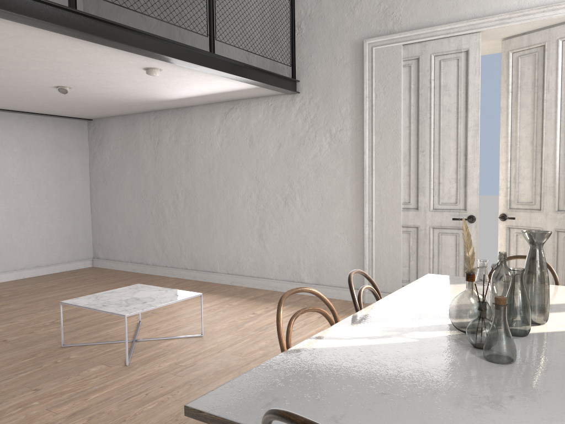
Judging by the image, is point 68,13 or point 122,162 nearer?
point 68,13

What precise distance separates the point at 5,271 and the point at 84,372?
4370 mm

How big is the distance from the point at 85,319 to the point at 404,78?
13.7ft

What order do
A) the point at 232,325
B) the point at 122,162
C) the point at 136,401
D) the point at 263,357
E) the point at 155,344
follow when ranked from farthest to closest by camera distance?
the point at 122,162
the point at 232,325
the point at 155,344
the point at 263,357
the point at 136,401

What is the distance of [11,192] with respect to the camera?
7.16 m

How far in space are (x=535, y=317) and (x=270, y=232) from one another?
4431mm

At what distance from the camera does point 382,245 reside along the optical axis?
544 centimetres

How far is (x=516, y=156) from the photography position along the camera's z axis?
4963 mm

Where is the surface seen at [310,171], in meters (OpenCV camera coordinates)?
(0.34, -0.53, 5.89)

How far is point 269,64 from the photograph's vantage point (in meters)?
6.11

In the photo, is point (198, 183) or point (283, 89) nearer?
point (283, 89)

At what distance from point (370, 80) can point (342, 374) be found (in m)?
4.41

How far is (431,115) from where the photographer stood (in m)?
5.07

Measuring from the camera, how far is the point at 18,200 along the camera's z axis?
7.25 m

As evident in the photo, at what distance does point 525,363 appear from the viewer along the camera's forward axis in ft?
5.23

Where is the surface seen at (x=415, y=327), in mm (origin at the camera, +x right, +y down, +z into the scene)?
(544, 455, 1999)

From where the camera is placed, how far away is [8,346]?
4210 mm

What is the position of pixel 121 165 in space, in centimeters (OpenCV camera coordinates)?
(-257, -80, 778)

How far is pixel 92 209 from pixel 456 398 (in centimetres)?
786

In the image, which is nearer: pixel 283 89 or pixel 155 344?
pixel 155 344

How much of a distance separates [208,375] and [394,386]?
2.35 meters

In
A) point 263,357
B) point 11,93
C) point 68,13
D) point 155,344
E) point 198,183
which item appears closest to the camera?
point 68,13

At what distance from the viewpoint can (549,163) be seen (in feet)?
15.3
